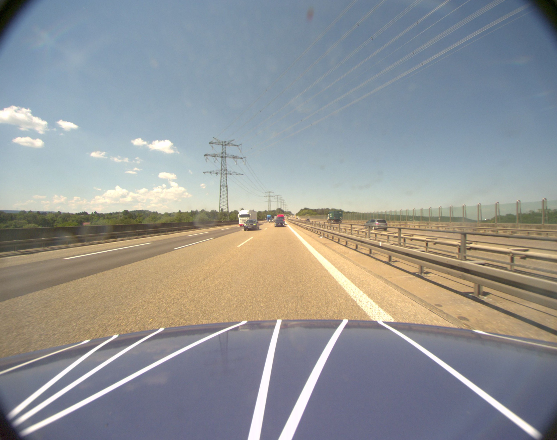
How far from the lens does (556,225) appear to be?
1760 cm

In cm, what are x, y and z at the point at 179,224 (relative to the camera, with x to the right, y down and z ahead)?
(-1554, 41, 3041)

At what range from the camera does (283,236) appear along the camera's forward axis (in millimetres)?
17731

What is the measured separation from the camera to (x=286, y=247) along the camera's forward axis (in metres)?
11.2

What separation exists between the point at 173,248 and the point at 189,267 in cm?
618

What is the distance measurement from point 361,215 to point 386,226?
1559 inches

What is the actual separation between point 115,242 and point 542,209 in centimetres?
3900

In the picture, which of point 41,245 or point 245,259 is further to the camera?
point 41,245

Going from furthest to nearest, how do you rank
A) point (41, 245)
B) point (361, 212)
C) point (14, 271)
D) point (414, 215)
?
point (361, 212) > point (414, 215) > point (41, 245) > point (14, 271)

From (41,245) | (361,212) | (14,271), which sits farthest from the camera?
(361,212)

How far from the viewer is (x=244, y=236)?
1867 centimetres

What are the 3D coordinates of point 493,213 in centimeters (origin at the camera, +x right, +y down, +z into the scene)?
(2508, -105, 2296)

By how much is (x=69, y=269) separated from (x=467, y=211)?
126 feet

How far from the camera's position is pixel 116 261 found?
8776 mm

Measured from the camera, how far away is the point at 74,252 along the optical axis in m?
11.7

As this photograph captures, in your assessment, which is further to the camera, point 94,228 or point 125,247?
point 94,228

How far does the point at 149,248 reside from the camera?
42.2 feet

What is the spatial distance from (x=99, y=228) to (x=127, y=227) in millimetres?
3117

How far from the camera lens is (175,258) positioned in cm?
913

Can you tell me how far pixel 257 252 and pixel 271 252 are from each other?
0.71 metres

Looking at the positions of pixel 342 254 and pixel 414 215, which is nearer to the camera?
pixel 342 254

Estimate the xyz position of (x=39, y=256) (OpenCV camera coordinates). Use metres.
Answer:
(-13.34, 1.89, 10.84)

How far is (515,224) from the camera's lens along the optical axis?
67.8ft
